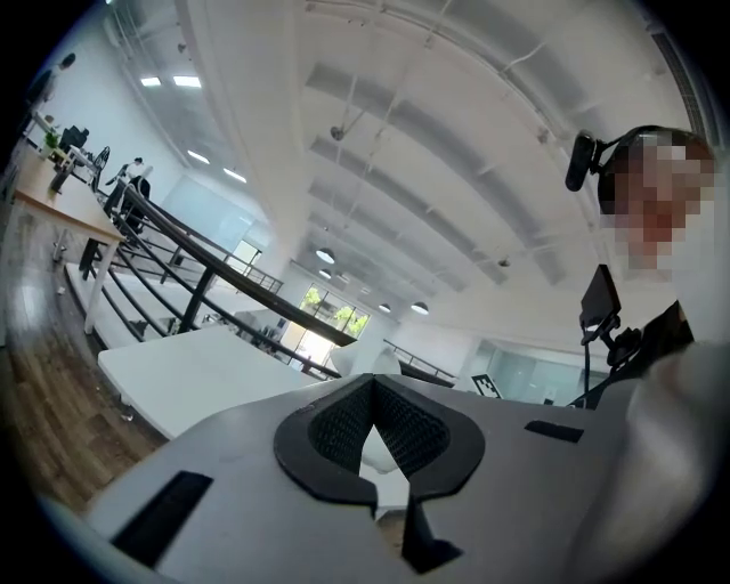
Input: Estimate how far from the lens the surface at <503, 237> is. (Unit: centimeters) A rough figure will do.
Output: 283 cm.
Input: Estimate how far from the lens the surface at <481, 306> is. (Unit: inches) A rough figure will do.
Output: 174 in.
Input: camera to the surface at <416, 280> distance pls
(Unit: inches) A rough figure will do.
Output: 226 in.
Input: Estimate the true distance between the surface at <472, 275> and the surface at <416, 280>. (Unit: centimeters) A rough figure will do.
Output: 183 cm.
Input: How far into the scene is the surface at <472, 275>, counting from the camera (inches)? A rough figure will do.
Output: 176 in.
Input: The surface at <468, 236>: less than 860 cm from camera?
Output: Yes.
